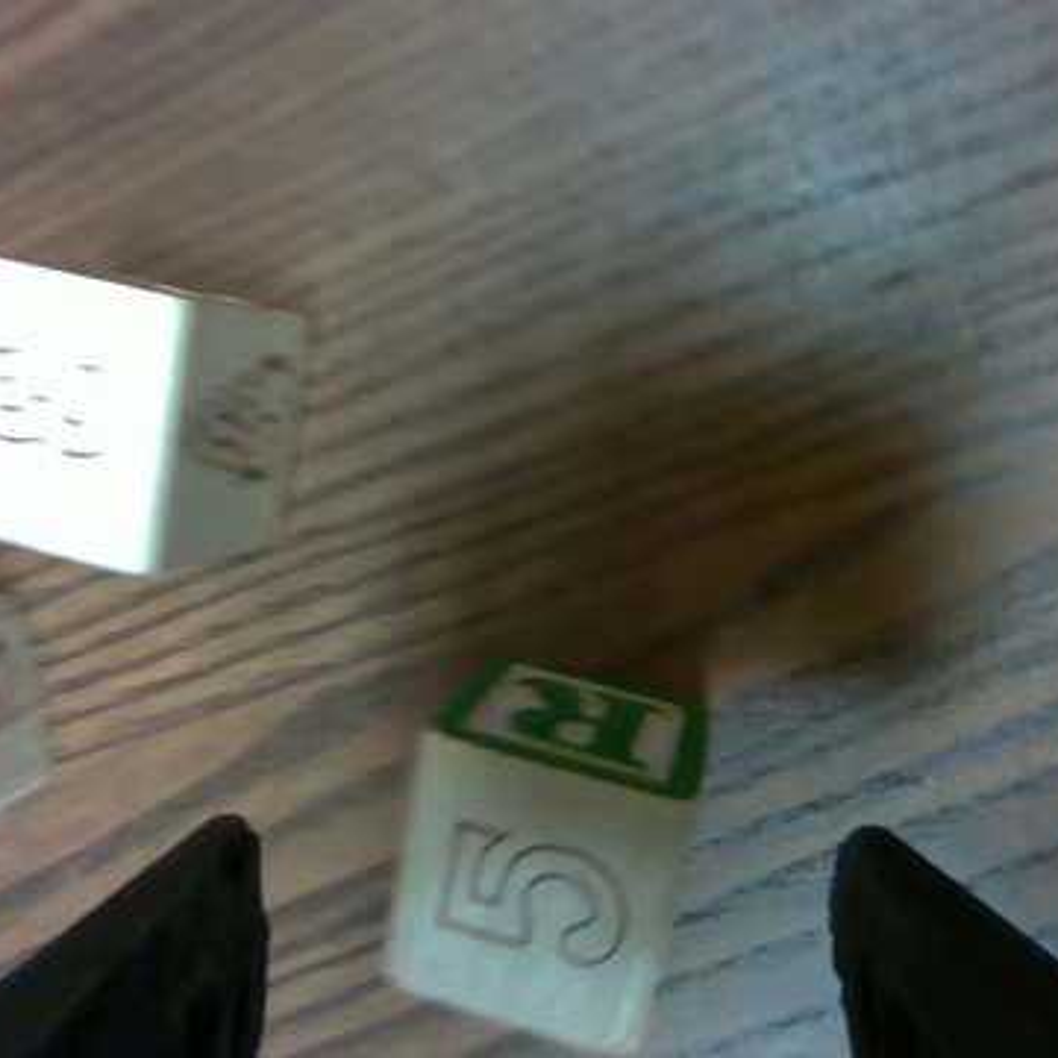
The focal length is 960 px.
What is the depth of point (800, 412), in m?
0.117
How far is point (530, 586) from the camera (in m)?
0.126
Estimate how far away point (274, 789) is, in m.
0.138
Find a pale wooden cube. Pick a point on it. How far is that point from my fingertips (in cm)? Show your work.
Where the fingertips would meet: at (567, 874), depth ≈ 9.5 cm
Pale wooden cube: at (119, 386), depth ≈ 9.9 cm
Ahead = object depth - fingertip depth = 9.9 - 9.5 = 0.4 cm
Right of the fingertips ≈ -4.7 cm
Down from the fingertips ≈ -4.9 cm
Total distance = √(ahead² + right² + down²) = √(0.4² + (-4.7)² + (-4.9)²) = 6.8 cm
